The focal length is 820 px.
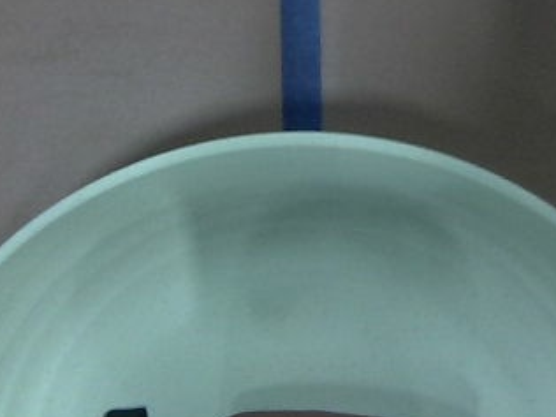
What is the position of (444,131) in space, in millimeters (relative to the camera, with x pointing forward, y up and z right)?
(198, 19, 41)

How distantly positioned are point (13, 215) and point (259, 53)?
0.239ft

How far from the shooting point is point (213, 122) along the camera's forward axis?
20.0cm

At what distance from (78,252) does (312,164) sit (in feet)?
0.19

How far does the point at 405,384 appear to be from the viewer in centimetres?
20.9

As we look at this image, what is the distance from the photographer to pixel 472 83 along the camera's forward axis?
0.20m

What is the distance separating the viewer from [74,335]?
0.20 meters

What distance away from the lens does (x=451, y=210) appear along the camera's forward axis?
7.48 inches

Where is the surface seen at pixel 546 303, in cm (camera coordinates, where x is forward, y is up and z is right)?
(19.7, -2.3, 6.5)

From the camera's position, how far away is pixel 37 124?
201 millimetres

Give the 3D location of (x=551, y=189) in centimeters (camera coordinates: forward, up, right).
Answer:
(20.1, 0.5, 6.8)

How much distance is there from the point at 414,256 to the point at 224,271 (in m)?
0.05

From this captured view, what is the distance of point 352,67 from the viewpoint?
19.5 cm

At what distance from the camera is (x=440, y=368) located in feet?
0.68

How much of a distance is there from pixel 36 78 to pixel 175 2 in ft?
0.12

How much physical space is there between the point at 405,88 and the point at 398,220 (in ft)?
0.11

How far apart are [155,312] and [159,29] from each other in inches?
2.71

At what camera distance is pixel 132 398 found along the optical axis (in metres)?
0.21
